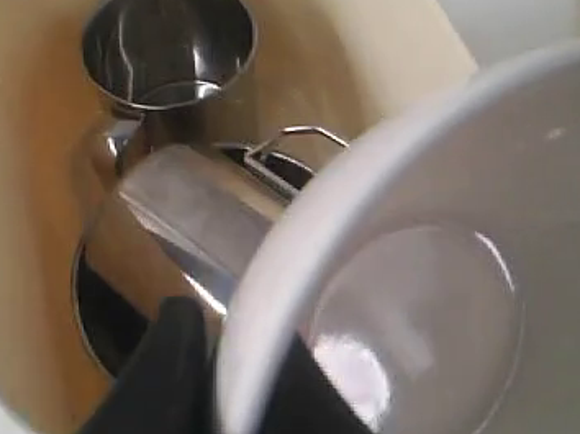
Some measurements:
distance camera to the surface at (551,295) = 16cm.
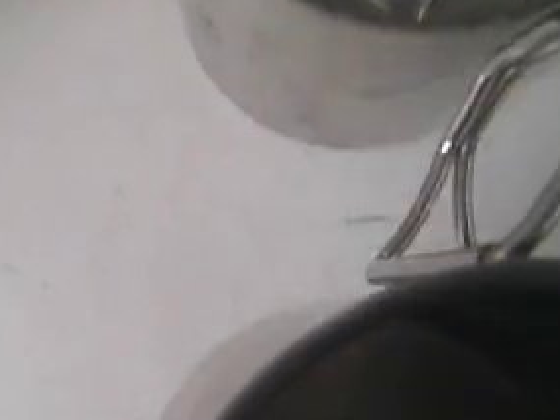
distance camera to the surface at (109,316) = 21cm.
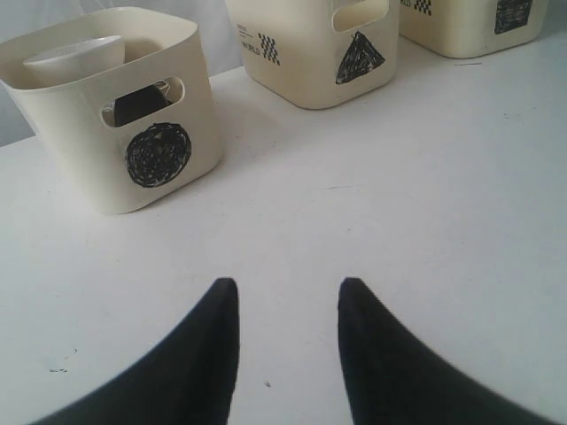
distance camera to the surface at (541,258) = 31cm.
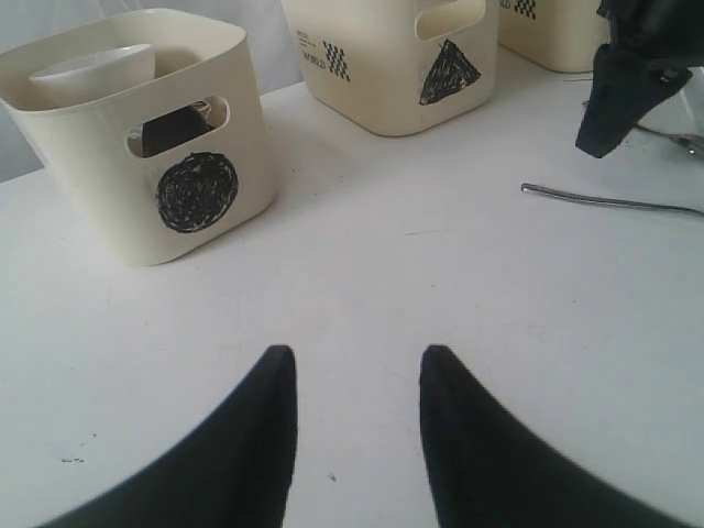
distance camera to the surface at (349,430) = 29cm.
